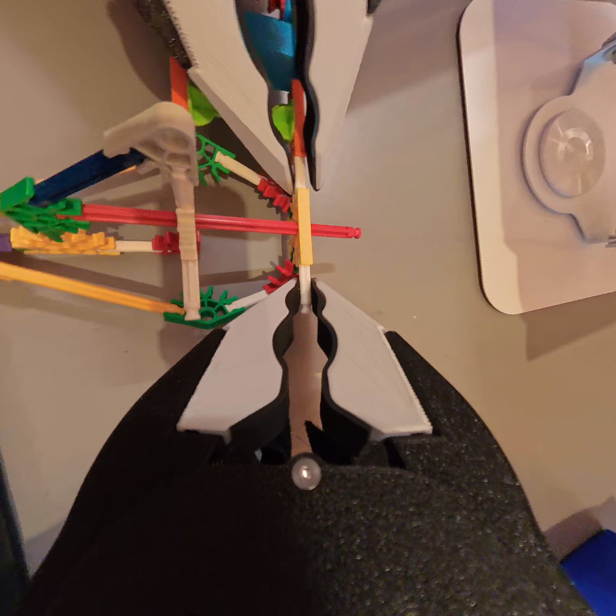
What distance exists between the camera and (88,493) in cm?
5.1

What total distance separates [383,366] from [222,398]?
0.048 metres

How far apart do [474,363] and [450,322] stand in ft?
0.130

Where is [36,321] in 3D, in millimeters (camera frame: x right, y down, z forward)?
(-144, 7, 137)

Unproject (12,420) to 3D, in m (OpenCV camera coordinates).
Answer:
(-0.156, 0.059, 0.136)

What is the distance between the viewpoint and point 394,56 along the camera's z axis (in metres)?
0.171

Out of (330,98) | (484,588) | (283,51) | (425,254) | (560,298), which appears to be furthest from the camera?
(560,298)

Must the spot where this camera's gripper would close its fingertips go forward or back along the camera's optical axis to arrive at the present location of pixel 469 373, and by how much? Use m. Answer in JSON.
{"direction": "forward", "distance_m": 0.048}

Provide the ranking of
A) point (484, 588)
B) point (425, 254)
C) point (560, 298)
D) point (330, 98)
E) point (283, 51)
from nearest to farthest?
point (484, 588) → point (330, 98) → point (283, 51) → point (425, 254) → point (560, 298)

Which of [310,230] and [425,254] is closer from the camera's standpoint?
[310,230]

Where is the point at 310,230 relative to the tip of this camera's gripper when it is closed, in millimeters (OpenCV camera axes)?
(1, -24, -23)

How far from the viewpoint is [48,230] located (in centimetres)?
10.4

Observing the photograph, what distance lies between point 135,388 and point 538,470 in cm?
31.9

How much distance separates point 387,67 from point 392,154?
55mm

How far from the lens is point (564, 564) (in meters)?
0.228

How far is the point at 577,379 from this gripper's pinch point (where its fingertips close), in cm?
25.7

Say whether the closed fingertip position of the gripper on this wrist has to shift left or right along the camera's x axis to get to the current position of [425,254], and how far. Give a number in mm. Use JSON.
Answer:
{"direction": "right", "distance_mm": 84}

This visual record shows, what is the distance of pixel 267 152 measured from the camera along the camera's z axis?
11.3 cm

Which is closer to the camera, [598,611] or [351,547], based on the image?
[351,547]

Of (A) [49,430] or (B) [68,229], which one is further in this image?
(A) [49,430]

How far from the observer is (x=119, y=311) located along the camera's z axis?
0.476ft

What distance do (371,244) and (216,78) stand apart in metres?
0.121

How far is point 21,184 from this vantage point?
0.090 meters

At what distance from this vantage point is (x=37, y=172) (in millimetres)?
133

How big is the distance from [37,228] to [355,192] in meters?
0.161

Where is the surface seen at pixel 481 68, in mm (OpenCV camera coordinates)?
(122, -169, 182)

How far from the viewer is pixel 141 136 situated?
0.077 meters
